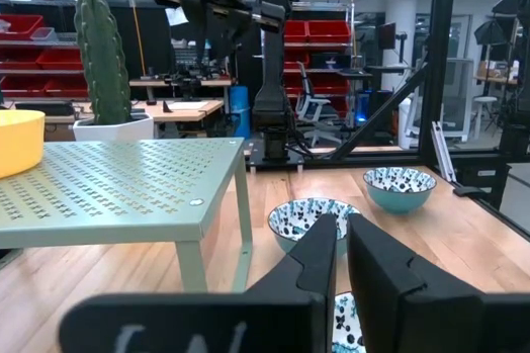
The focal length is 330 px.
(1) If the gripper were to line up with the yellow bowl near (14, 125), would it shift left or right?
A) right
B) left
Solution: B)
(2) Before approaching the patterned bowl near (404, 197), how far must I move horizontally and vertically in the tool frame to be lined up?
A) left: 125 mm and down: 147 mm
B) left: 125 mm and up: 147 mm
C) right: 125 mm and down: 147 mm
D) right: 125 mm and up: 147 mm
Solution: C)
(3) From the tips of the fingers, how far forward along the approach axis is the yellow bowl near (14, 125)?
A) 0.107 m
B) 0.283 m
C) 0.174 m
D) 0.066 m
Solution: C)
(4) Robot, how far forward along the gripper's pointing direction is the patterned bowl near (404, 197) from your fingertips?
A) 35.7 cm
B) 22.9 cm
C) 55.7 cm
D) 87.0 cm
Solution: A)
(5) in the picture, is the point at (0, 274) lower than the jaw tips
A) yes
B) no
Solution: A)
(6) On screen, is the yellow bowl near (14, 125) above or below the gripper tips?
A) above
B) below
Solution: A)
